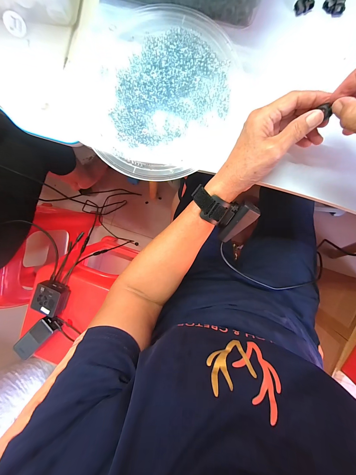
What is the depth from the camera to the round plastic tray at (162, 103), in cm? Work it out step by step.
Edges: (162, 4), (162, 181)
Real span across the view ≈ 25.8 cm
Apparent span = 181 - 4 = 177 px
Focal length ≈ 200 px
Depth = focal length * real span / apparent span = 200 * 25.8 / 177 = 29.2 cm
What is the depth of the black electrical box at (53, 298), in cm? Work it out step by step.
Edges: (57, 280), (44, 315)
Real span across the view ≈ 10.4 cm
Apparent span = sqrt((57 - 44)^2 + (315 - 280)^2) = 37 px
Depth = focal length * real span / apparent span = 200 * 10.4 / 37 = 56.2 cm
